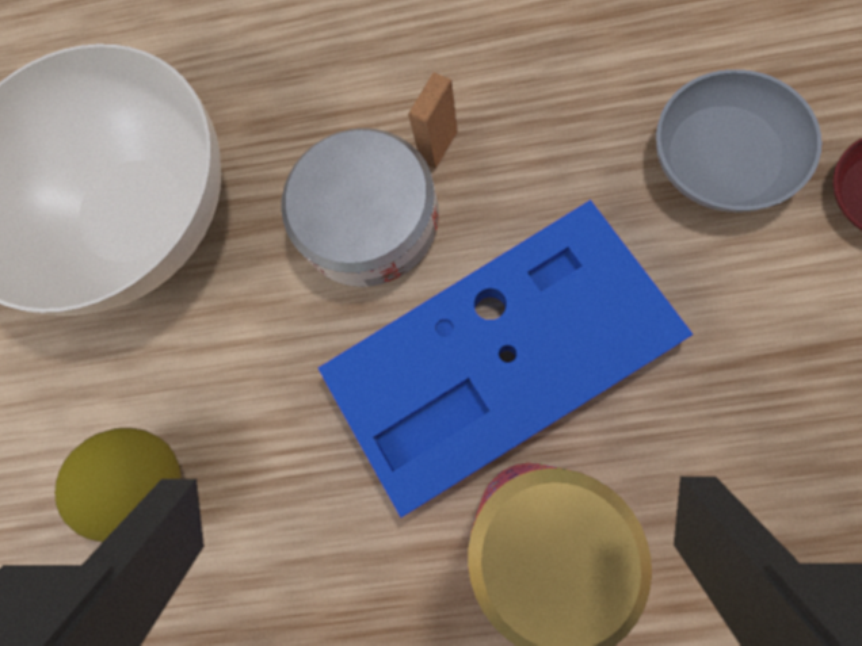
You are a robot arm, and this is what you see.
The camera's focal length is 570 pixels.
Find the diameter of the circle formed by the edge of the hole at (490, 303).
1.8 centimeters
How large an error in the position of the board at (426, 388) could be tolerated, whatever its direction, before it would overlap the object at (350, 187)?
2.4 centimeters
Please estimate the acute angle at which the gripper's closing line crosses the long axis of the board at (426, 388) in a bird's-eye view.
31°
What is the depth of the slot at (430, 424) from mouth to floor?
0.9 centimeters
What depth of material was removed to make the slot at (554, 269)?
0.8 centimeters
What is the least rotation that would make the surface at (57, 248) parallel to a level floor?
30°
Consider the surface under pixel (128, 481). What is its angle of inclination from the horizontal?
40°
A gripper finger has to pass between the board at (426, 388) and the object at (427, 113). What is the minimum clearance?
7.2 centimeters
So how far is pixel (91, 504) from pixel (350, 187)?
19.9 centimeters
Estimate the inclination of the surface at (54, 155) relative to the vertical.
55°
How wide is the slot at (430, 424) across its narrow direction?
2.0 centimeters
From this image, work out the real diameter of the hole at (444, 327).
1.0 centimeters
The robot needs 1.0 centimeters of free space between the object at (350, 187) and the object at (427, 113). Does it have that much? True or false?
False
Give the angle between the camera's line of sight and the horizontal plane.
76°
